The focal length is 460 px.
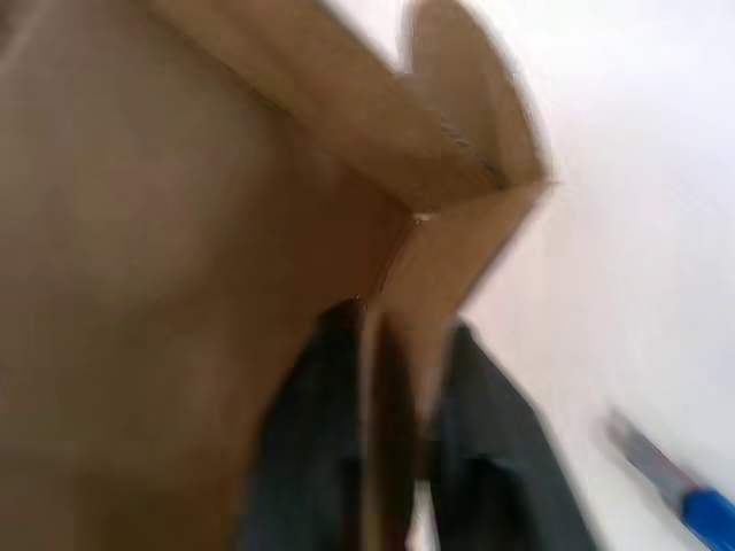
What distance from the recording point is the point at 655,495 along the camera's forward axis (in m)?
0.14

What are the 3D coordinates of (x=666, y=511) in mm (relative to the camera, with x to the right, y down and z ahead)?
(94, 74, 136)

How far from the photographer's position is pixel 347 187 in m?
0.12

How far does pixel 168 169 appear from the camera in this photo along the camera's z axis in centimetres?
11.4

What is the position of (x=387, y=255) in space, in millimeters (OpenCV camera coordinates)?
(7, -5, 122)

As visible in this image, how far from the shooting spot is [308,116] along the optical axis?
0.380 feet

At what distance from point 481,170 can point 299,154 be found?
0.05 meters

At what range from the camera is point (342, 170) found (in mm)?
122

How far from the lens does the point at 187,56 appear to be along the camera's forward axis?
11.3 cm

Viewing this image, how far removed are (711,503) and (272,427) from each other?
0.14m

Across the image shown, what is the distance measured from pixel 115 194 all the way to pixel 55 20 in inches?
1.76

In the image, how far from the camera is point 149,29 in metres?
0.11

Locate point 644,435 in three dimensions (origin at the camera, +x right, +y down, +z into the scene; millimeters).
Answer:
(90, 52, 140)

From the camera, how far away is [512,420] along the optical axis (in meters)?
0.06

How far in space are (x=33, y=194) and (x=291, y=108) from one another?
0.209 feet

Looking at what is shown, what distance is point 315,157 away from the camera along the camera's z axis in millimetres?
121
